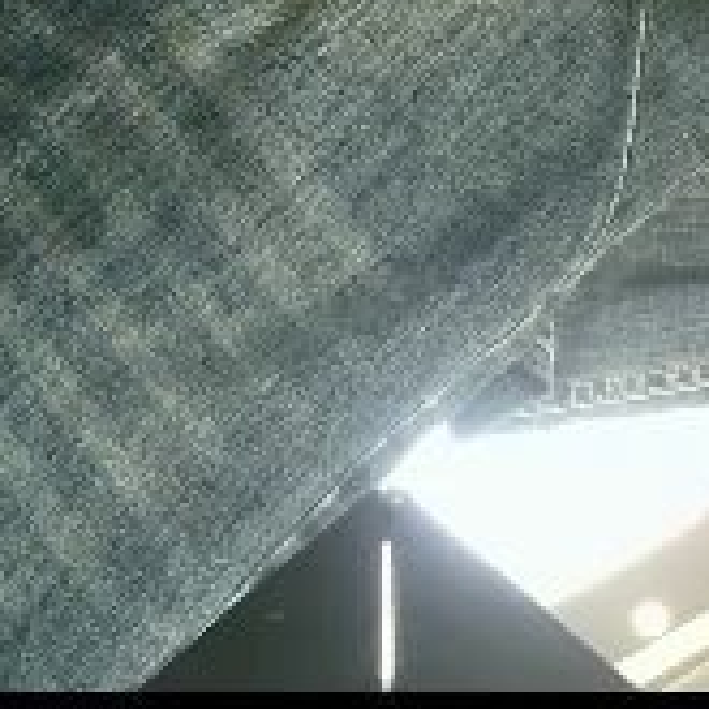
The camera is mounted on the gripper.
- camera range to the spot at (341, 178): 288 mm
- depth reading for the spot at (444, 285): 289 mm
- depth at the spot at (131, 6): 272 mm
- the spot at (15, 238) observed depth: 267 mm
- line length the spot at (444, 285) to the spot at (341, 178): 42 mm
